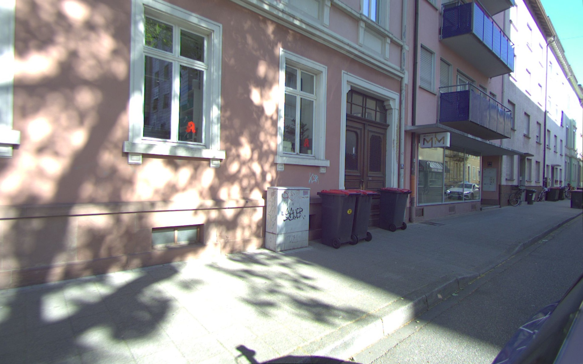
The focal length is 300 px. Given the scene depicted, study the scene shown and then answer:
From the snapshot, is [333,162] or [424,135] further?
[424,135]

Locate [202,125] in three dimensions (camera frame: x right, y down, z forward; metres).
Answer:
(-1.41, -0.85, 4.97)

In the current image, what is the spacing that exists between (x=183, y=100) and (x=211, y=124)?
1307 mm

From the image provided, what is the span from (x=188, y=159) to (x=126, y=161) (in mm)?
838

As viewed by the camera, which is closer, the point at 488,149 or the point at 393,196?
the point at 393,196

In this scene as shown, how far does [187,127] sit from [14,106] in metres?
2.70

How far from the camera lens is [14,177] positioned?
10.8ft

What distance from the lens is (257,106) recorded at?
5.41 metres

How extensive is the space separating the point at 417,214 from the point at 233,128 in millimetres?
6873

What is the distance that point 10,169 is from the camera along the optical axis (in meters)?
3.26

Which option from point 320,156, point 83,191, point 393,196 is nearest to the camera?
point 83,191

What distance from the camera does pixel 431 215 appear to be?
996 cm

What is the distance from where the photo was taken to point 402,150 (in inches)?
338

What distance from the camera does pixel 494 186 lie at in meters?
15.4

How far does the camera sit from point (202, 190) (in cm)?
473

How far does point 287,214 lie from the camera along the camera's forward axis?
5327mm

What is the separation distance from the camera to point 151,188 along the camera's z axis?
13.9ft

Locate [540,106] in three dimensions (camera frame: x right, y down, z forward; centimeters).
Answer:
(1764, -483, 2106)

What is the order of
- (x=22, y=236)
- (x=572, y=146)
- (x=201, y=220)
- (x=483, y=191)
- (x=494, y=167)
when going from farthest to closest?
(x=572, y=146) → (x=494, y=167) → (x=483, y=191) → (x=201, y=220) → (x=22, y=236)

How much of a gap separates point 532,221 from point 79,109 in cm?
1280

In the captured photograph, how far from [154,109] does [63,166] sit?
15.7 feet

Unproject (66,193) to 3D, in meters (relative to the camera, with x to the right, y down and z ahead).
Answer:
(-2.64, 0.17, 3.59)

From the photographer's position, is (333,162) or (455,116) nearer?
(333,162)
